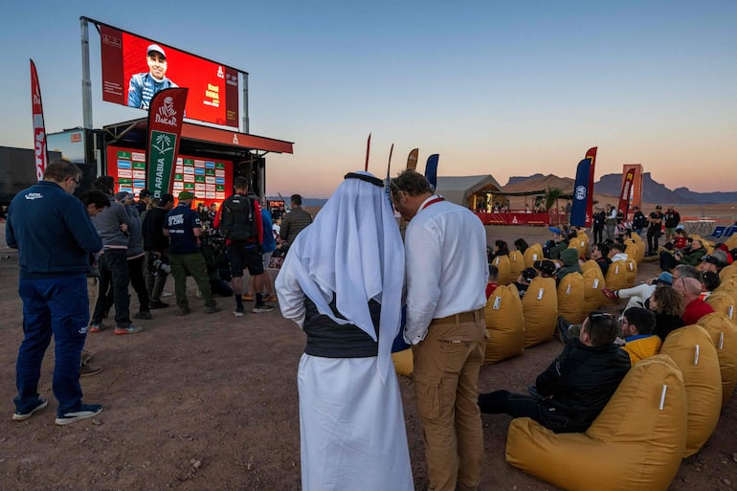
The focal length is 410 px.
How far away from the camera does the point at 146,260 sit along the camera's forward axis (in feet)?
20.4

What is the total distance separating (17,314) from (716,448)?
7753 mm

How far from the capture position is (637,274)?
9.76 metres

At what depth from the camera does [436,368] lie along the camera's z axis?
195 cm

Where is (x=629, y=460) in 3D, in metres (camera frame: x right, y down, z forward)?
(1.35, 1.11, 2.12)

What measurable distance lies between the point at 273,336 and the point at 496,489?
3186 millimetres

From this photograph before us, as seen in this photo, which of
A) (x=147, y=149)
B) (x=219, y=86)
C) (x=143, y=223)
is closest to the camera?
(x=143, y=223)

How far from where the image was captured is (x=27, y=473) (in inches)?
93.9

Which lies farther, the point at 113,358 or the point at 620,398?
the point at 113,358

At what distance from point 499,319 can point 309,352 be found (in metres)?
2.75

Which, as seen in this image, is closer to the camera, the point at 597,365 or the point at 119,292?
the point at 597,365

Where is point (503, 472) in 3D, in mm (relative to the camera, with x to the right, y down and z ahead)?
(808, 1353, 2451)

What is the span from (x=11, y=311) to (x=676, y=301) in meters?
7.91

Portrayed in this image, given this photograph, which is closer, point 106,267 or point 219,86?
point 106,267

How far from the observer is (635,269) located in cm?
752

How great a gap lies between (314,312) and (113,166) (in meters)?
16.3

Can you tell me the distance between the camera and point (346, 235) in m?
1.71

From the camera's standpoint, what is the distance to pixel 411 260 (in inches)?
73.2

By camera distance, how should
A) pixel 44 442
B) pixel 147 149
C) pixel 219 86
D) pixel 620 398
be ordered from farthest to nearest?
pixel 219 86, pixel 147 149, pixel 44 442, pixel 620 398

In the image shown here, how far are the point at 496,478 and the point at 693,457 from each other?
4.45 feet

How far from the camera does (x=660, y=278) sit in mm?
4980

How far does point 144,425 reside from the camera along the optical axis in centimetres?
290

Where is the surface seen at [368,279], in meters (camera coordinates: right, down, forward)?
(0.00, 0.14, 1.65)
